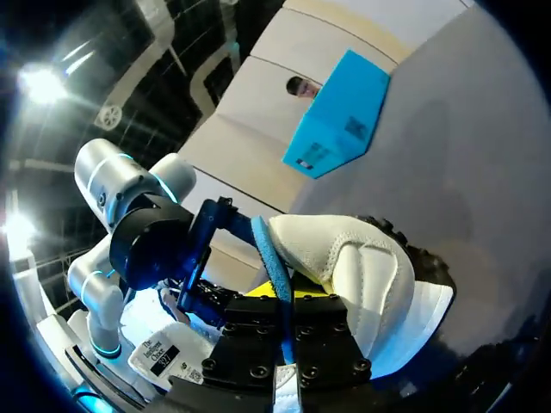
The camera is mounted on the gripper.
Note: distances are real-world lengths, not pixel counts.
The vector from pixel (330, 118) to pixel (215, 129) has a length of 6 feet.
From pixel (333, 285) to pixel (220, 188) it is 5 feet.
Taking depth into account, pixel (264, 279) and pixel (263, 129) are 5 feet apart.
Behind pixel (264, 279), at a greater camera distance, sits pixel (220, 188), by 3 feet.
